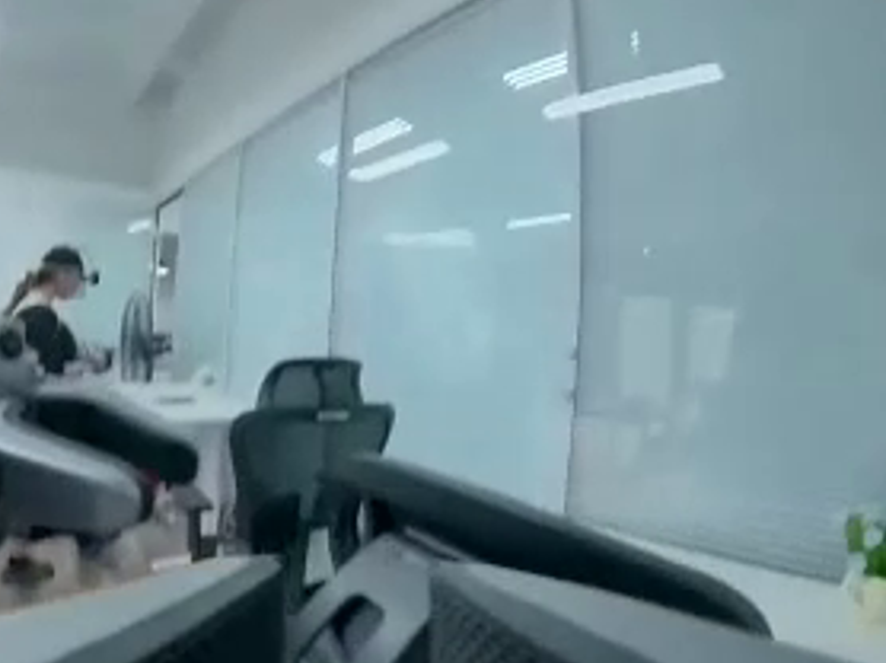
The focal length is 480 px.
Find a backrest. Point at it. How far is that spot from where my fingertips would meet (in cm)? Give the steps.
Where the fingertips would meet: at (354, 557), depth ≈ 10.7 cm
Backrest: at (301, 384), depth ≈ 133.0 cm
Ahead = object depth - fingertip depth = 133.0 - 10.7 = 122.3 cm
Right of the fingertips ≈ -22.7 cm
Down from the fingertips ≈ 9.6 cm
Total distance = √(ahead² + right² + down²) = √(122.3² + (-22.7)² + 9.6²) = 124.8 cm
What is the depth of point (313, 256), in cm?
223.9
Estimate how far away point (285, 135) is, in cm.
249.3
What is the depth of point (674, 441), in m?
1.04
